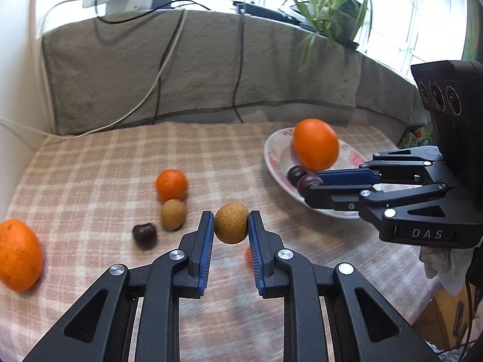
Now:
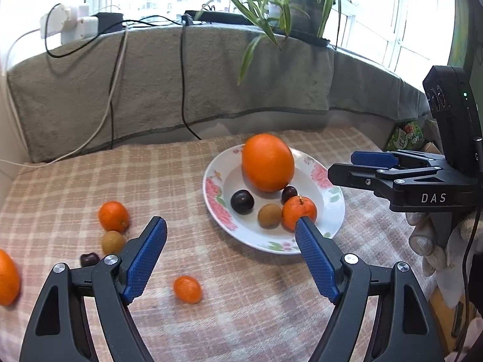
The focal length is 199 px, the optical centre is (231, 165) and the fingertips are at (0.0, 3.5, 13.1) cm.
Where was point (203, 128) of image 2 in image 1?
[245, 113]
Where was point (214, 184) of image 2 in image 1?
[273, 159]
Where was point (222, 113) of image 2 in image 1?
[264, 100]
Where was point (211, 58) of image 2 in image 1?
[261, 47]
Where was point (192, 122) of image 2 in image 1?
[236, 105]
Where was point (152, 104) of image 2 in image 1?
[201, 84]
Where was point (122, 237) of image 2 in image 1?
[184, 205]
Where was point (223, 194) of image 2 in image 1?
[281, 169]
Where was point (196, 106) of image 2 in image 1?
[242, 90]
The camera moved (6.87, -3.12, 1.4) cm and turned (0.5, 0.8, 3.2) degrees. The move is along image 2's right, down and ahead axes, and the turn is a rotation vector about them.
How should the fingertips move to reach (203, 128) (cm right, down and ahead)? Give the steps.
Match in image 1: (245, 113)
Lens distortion: small
Without the rotation = (245, 113) rotated by (-0.5, -0.8, -3.2) degrees = (239, 114)
Disparity in x = 239 - 203 = 36 px
Pixels from centre = 239 - 231 = 8 px
Depth = (focal length * move right - pixels from centre * move ahead) / disparity = (199 * 6.87 - 8 * 1.4) / 36 = (1367.13 - 11.2) / 36 = 1355.93 / 36 = 37.7 cm
Right of the camera ≈ -5.4 cm
Down from the camera ≈ -7.3 cm
From the fingertips = (right, down, depth) - fingertips = (-5.4, -7.3, 37.7) - (0.0, 3.5, 13.1) = (-5.4, -10.8, 24.6) cm
Would closing now pinch that exact spot? no
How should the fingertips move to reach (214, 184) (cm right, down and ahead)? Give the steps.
Match in image 1: (273, 159)
Lens distortion: small
Without the rotation = (273, 159) rotated by (-0.5, -0.8, -3.2) degrees = (270, 159)
Disparity in x = 270 - 214 = 56 px
Pixels from centre = 270 - 231 = 39 px
Depth = (focal length * move right - pixels from centre * move ahead) / disparity = (199 * 6.87 - 39 * 1.4) / 56 = (1367.13 - 54.6) / 56 = 1312.53 / 56 = 23.4 cm
Right of the camera = (x - centre x) * depth / focal length = (214 - 231) * 23.4 / 199 = -2.0 cm
Down from the camera = (y - centre y) * depth / focal length = (184 - 165) * 23.4 / 199 = 2.2 cm
From the fingertips = (right, down, depth) - fingertips = (-2.0, 2.2, 23.4) - (0.0, 3.5, 13.1) = (-2.0, -1.3, 10.3) cm
Would closing now pinch that exact spot? no
